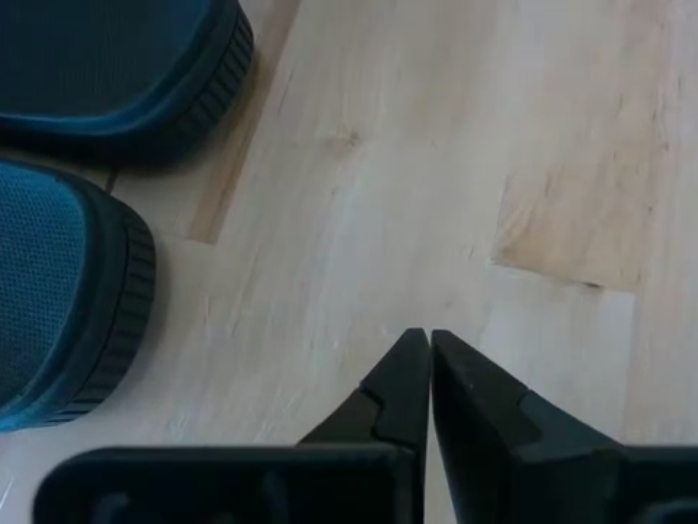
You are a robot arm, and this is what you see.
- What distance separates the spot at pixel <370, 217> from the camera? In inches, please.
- 6.0 in
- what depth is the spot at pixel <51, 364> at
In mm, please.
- 119 mm
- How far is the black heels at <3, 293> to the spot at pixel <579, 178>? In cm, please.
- 16.8 cm
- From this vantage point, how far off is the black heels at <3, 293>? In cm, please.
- 12.7 cm
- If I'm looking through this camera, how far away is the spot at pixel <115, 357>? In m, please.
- 0.132 m
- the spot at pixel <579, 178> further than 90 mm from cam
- yes
